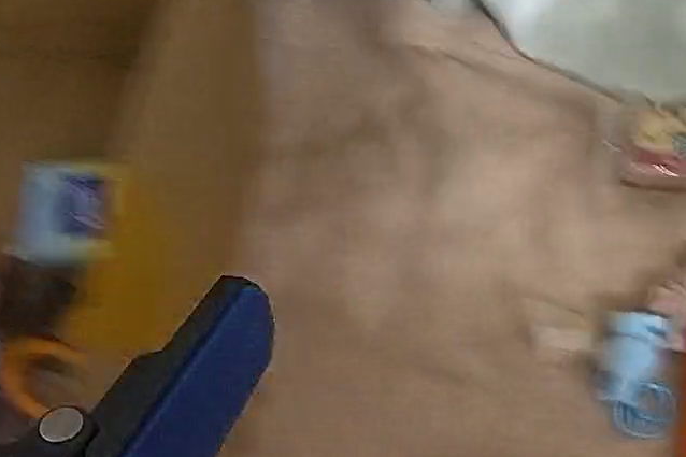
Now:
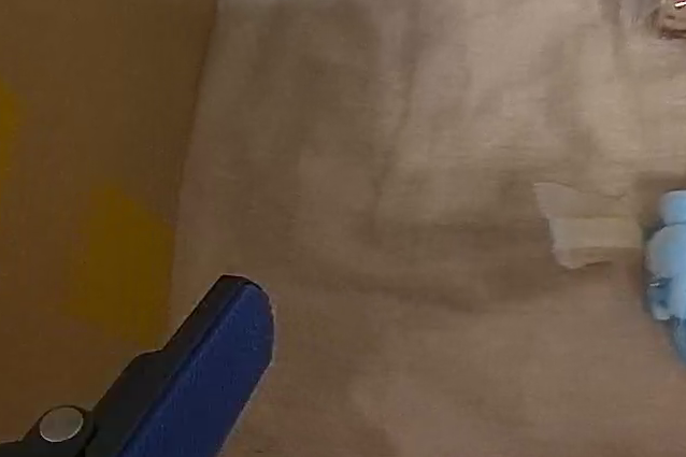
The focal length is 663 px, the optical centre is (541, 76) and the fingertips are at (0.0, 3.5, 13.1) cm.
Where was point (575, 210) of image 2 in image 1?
[546, 318]
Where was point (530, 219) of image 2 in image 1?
[511, 320]
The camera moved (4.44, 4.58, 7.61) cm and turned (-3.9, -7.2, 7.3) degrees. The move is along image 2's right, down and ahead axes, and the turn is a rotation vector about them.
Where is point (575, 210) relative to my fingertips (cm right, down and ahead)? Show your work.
Same point in image 1: (546, 318)
Lens distortion: small
With the camera's turn undone = (546, 318) rotated by (3.9, 7.2, -7.3) degrees = (656, 263)
Shift in x = 656 - 575 = 81 px
Pixels from centre = 656 - 541 = 115 px
Depth = (focal length * move right - pixels from centre * move ahead) / shift = (663 * 4.44 - 115 * 7.61) / 81 = (2943.72 - 875.15) / 81 = 2068.57 / 81 = 25.5 cm
Right of the camera = (x - centre x) * depth / focal length = (575 - 541) * 25.5 / 663 = 1.3 cm
Down from the camera = (y - centre y) * depth / focal length = (210 - 76) * 25.5 / 663 = 5.2 cm
Offset = (right, down, depth) - fingertips = (1.3, 5.2, 25.5) - (0.0, 3.5, 13.1) = (1.3, 1.7, 12.4) cm
Between the fingers? no
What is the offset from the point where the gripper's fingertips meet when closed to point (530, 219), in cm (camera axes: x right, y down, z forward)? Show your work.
Same point in image 1: (511, 320)
Lens distortion: small
With the camera's turn undone = (511, 320) rotated by (3.9, 7.2, -7.3) degrees = (622, 268)
Shift in x = 622 - 530 = 92 px
Pixels from centre = 622 - 541 = 81 px
Depth = (focal length * move right - pixels from centre * move ahead) / shift = (663 * 4.44 - 81 * 7.61) / 92 = (2943.72 - 616.41) / 92 = 2327.31 / 92 = 25.3 cm
Right of the camera = (x - centre x) * depth / focal length = (530 - 541) * 25.3 / 663 = -0.4 cm
Down from the camera = (y - centre y) * depth / focal length = (219 - 76) * 25.3 / 663 = 5.5 cm
Offset = (right, down, depth) - fingertips = (-0.4, 5.5, 25.3) - (0.0, 3.5, 13.1) = (-0.4, 2.0, 12.2) cm
Between the fingers? no
